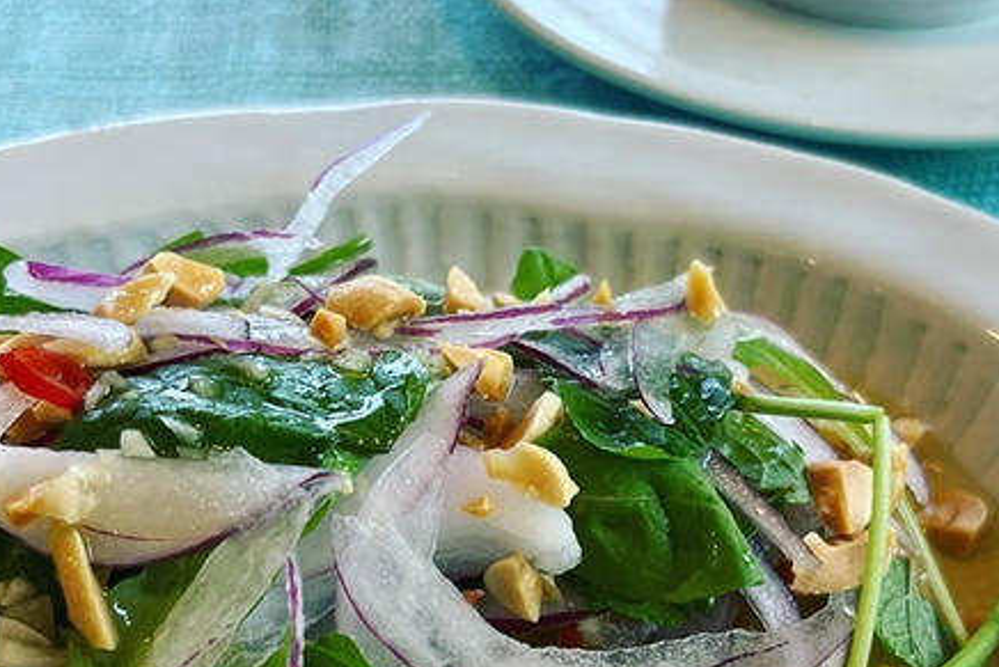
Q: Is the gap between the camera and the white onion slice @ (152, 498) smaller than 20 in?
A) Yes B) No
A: A) Yes
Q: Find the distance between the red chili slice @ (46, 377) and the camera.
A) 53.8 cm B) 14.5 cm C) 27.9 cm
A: C) 27.9 cm
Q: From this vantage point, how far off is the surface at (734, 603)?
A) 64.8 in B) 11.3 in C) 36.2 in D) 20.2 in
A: B) 11.3 in
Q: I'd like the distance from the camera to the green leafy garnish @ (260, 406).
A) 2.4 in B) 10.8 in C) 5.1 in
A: B) 10.8 in
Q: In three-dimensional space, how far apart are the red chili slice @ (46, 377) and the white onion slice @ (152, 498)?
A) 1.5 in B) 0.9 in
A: B) 0.9 in
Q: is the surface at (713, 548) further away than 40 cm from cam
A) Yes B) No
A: B) No
